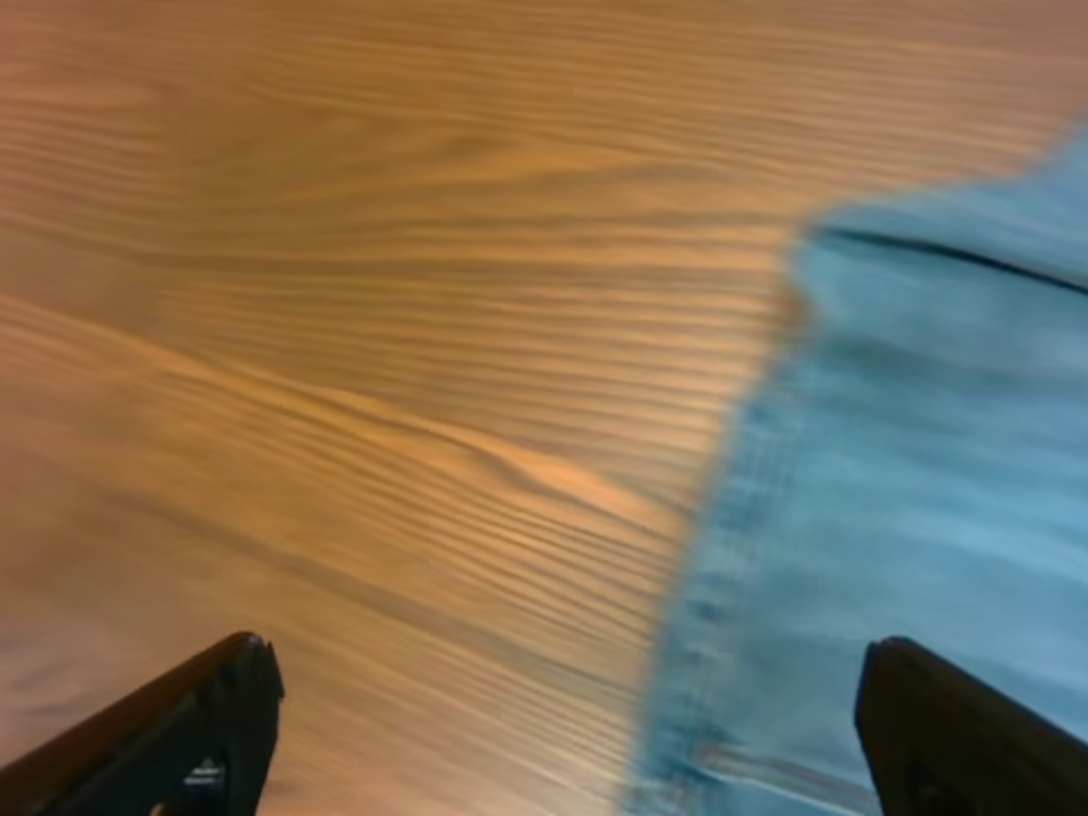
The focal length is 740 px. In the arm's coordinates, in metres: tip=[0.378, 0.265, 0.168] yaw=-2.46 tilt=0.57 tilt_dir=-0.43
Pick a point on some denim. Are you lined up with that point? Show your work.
Denim: at (1009, 483)
Spot straight below the gripper: (701, 539)
Error right in the picture ≈ 0.099 m
Error up in the picture ≈ 0.022 m
Picture right, in the arm's axes = (cos(yaw), sin(yaw)) = (cos(-2.46), sin(-2.46)) = (-0.777, -0.630)
Picture up, in the arm's axes = (-sin(yaw), cos(yaw)) = (0.630, -0.777)
Move = error right · picture right + error up · picture up = 0.099 · (-0.777, -0.630) + 0.022 · (0.630, -0.777) = (-0.063, -0.079) m
Target = tip + move = (0.378, 0.265) + (-0.063, -0.079) = (0.315, 0.186) m
Distance to move = √((-0.063)² + (-0.079)²) = 0.101 m
Lined up (within 0.02 m)? 0.101 ≥ 0.02, so no
